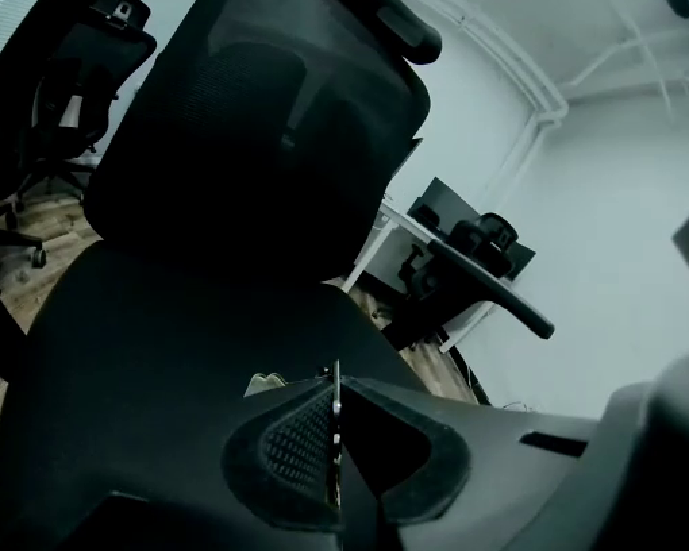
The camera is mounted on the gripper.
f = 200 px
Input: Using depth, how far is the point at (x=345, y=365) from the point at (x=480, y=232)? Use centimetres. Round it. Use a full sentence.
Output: The real-world distance between the point at (x=345, y=365) and the point at (x=480, y=232) is approximately 120 centimetres.
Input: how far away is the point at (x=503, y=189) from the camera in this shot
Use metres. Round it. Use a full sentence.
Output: The distance between the lens and the point at (x=503, y=189) is 1.78 metres.
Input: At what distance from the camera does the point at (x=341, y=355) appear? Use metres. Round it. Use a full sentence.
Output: In camera coordinates, the point at (x=341, y=355) has a depth of 0.28 metres.
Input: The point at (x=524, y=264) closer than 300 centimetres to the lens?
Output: Yes
